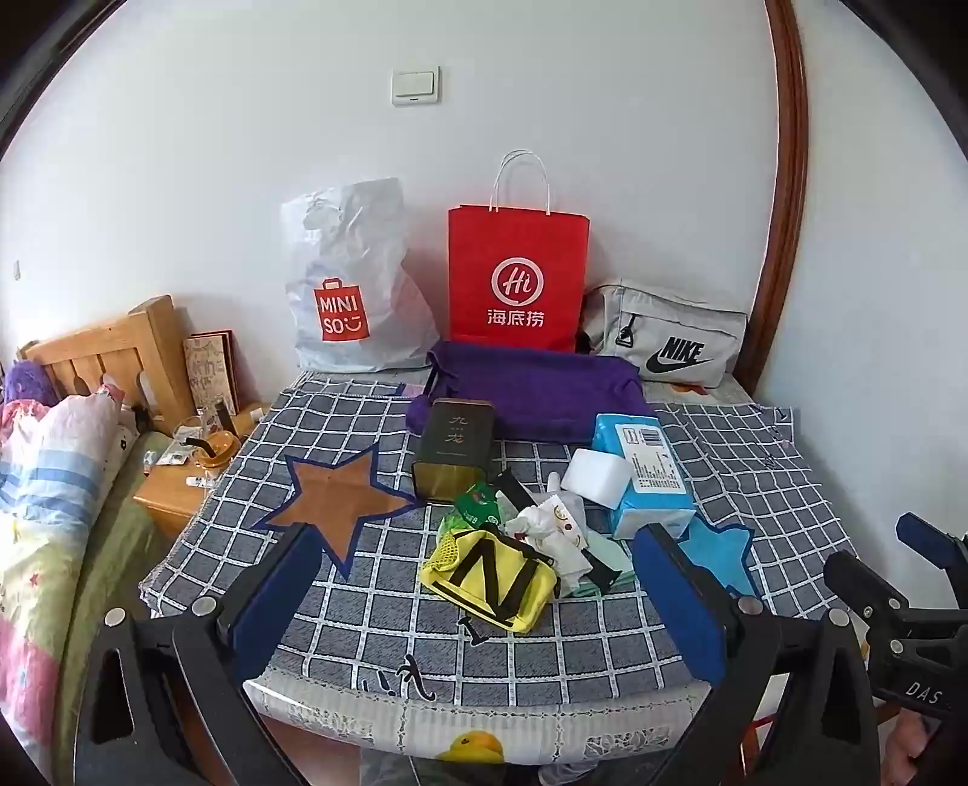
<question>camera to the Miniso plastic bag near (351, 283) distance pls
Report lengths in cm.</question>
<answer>49.7 cm</answer>
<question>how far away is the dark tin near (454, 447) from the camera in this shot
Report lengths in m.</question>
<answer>0.390 m</answer>
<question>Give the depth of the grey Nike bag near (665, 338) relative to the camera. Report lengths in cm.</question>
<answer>60.2 cm</answer>
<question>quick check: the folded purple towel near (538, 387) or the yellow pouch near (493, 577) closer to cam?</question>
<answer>The yellow pouch</answer>
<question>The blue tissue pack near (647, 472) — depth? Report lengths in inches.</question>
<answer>14.7 in</answer>
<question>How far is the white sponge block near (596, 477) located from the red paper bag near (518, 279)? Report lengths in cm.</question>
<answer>36.5 cm</answer>
